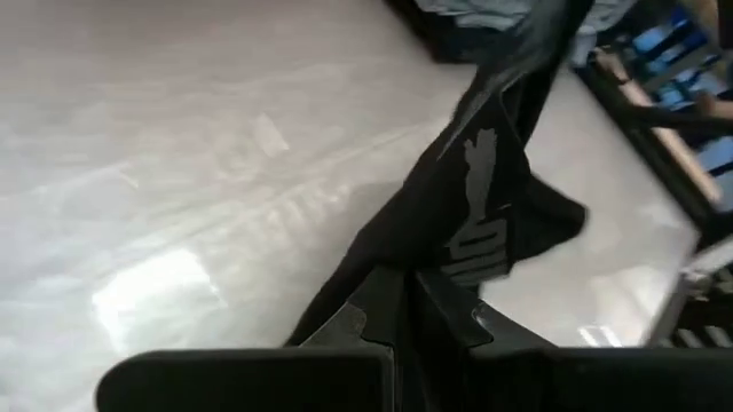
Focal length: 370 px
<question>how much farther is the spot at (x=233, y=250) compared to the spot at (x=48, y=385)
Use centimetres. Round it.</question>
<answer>Around 7 centimeters, I think.</answer>
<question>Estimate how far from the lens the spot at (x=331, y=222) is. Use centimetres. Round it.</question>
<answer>Somewhere near 32 centimeters.</answer>
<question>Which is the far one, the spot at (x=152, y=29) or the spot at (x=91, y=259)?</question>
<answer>The spot at (x=152, y=29) is further.</answer>
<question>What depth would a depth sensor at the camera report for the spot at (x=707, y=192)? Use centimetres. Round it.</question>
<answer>I'd say 60 centimeters.</answer>
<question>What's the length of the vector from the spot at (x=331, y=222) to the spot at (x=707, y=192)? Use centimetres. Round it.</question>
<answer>Somewhere around 65 centimeters.</answer>
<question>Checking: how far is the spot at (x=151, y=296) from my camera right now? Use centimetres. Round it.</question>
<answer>24 centimeters from the camera.</answer>
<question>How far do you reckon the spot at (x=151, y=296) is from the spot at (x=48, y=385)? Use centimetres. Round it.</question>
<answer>Somewhere around 6 centimeters.</answer>
